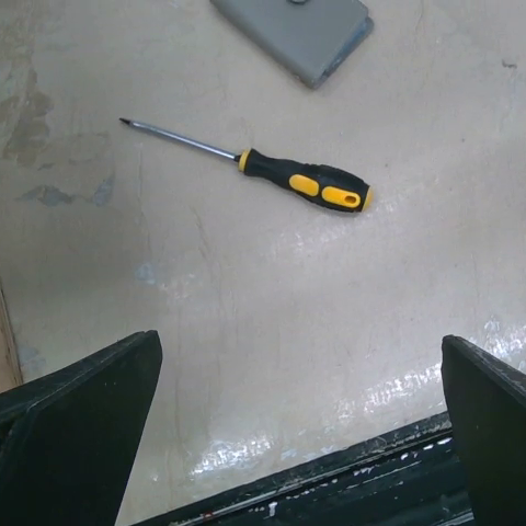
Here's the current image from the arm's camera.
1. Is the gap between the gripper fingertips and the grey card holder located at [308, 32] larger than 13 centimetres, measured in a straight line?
yes
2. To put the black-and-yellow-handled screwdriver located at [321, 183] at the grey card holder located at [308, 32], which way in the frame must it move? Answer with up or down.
up
